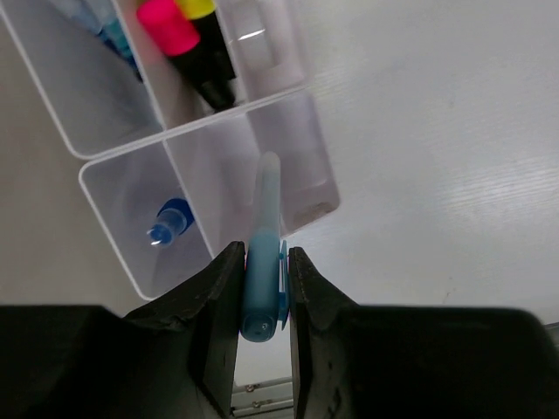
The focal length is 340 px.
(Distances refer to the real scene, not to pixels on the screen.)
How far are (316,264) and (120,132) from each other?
0.227m

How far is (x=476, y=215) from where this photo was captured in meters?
0.343

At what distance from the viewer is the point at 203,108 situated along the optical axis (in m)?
0.300

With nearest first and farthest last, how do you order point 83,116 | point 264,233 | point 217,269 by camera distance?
point 217,269
point 264,233
point 83,116

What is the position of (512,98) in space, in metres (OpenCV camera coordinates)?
(0.209, -0.103, 0.304)

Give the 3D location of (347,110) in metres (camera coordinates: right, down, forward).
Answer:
(0.061, -0.093, 0.311)

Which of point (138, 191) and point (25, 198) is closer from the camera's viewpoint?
point (138, 191)

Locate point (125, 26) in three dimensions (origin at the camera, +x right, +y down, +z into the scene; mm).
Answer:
(-85, -103, 188)

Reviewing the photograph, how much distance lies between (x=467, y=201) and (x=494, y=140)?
0.062 meters

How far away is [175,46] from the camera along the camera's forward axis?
0.743ft

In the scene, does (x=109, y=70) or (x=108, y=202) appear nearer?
(x=108, y=202)

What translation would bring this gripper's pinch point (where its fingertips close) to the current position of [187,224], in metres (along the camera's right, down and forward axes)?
(-0.056, -0.008, 0.083)

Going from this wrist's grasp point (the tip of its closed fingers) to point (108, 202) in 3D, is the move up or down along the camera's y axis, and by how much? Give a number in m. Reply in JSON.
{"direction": "up", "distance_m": 0.023}

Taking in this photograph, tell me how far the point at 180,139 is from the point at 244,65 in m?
0.069

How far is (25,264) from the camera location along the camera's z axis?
0.371 metres

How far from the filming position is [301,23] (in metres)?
0.286

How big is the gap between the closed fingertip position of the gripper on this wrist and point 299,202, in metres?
0.166

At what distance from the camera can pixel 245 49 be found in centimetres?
24.9

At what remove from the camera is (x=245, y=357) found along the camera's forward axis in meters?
0.412

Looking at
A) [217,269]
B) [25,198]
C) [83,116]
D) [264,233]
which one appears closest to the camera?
[217,269]

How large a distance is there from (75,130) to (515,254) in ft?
1.347

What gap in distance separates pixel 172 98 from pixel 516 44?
288 millimetres

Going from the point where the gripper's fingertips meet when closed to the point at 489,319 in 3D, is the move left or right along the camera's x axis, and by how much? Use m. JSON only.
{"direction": "right", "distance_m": 0.026}

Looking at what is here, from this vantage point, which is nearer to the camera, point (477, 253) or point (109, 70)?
point (109, 70)

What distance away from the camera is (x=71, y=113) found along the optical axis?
0.633 ft

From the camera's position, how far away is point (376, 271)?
14.48 inches

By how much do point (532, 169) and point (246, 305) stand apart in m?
0.337
